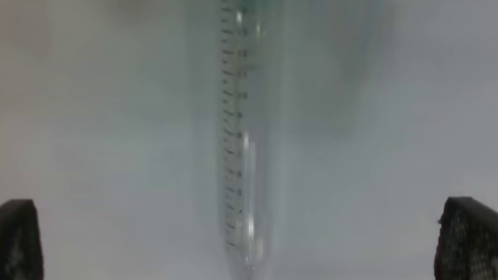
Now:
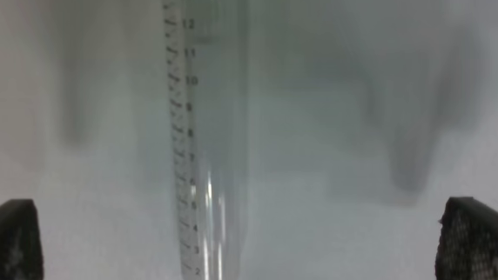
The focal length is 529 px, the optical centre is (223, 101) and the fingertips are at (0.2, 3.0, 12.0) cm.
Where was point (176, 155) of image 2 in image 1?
[226, 153]
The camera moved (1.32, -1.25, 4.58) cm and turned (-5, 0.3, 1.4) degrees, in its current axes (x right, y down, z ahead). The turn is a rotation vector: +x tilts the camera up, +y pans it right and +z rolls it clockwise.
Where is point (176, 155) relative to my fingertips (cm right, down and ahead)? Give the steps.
Same point in image 1: (226, 153)
Lens distortion: small
With the camera's turn undone = (226, 153) rotated by (5, -0.3, -1.4) degrees = (224, 107)
Parallax in x = 224 - 176 = 48 px
Pixels from centre = 224 - 223 = 1 px
Depth = (focal length · move right - pixels from centre · move ahead) / parallax = (529 · 1.32 - 1 · 4.58) / 48 = (698.28 - 4.58) / 48 = 693.7 / 48 = 14.5 cm
Right of the camera = (x - centre x) · depth / focal length = (176 - 223) · 14.5 / 529 = -1.3 cm
Down from the camera = (y - centre y) · depth / focal length = (155 - 101) · 14.5 / 529 = 1.5 cm
Offset = (right, down, depth) - fingertips = (-1.3, 1.5, 14.5) - (0.2, 3.0, 12.0) = (-1.5, -1.5, 2.5) cm
Would the fingertips close on that exact spot? no
